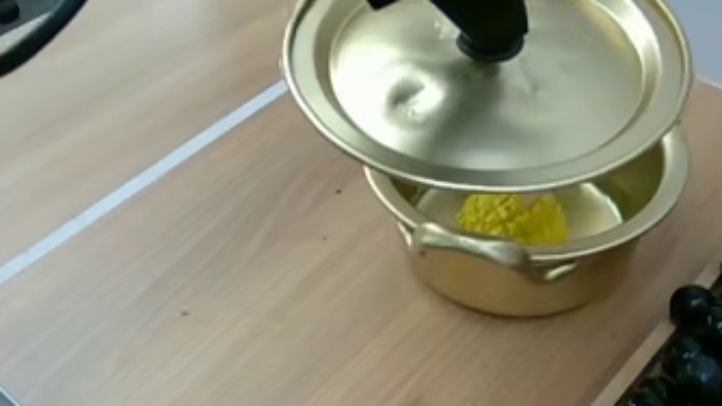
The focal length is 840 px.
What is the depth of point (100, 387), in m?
0.418
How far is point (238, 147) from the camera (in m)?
0.540
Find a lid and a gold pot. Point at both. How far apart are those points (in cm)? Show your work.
Lid: at (595, 87), depth ≈ 35.9 cm
Gold pot: at (604, 204), depth ≈ 42.4 cm
Difference across the image ≈ 4.6 cm
Depth difference = 42.4 − 35.9 = 6.5 cm
Total distance = √(difference across the image² + depth difference²) = √(4.6² + 6.5²) = 8.0 cm
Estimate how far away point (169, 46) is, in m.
0.620
